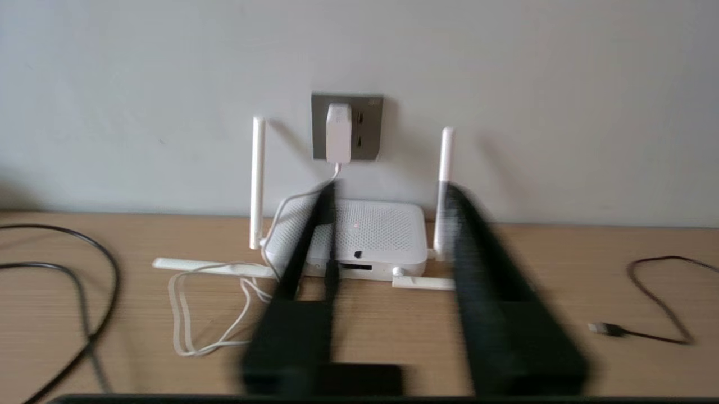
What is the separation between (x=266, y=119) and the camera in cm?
45.1

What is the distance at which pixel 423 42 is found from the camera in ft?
1.295

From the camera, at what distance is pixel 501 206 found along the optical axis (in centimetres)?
53.4

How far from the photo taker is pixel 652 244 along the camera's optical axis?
1.722ft

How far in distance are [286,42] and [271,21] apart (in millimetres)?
25

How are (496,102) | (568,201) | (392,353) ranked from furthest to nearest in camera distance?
(568,201) > (496,102) > (392,353)

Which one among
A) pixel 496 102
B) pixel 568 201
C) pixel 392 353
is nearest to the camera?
pixel 392 353

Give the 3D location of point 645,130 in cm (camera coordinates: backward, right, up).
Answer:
(-45.8, 36.0, 9.4)

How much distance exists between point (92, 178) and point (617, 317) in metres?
0.689

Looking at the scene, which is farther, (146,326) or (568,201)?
(568,201)

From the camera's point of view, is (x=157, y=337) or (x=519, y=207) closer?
(x=157, y=337)

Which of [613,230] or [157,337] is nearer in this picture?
[157,337]

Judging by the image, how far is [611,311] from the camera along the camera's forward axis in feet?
1.391

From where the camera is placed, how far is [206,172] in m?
0.499

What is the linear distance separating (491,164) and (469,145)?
0.151ft

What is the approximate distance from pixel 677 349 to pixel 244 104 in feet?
1.799

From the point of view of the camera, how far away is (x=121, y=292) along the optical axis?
1.400 feet

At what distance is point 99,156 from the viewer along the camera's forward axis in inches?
19.05

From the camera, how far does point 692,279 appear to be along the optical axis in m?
0.470

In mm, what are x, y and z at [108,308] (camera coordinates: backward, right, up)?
(-406, -277, -115)

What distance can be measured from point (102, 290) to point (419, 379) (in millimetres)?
371

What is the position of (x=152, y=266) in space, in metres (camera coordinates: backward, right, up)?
(-0.459, -0.258, -0.077)

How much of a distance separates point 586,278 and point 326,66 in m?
0.414
